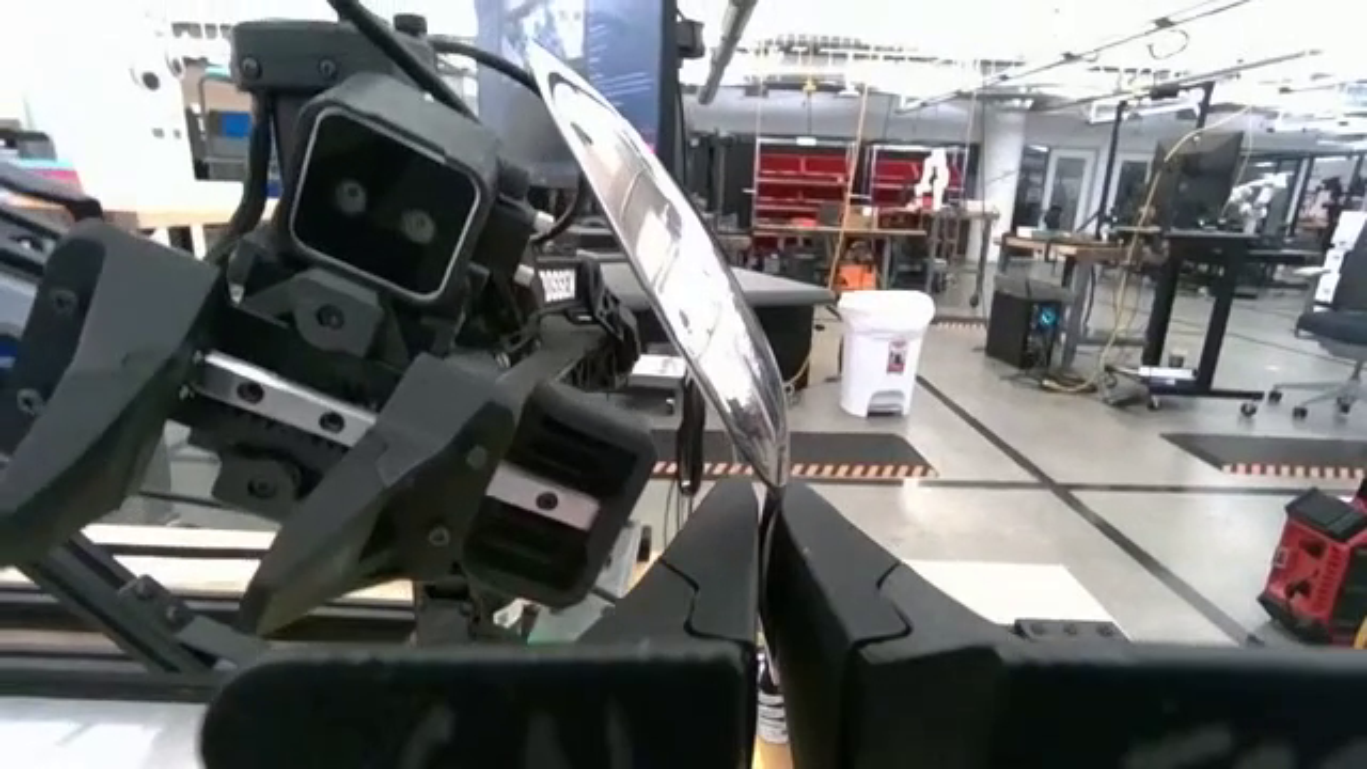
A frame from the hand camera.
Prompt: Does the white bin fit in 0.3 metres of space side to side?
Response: No

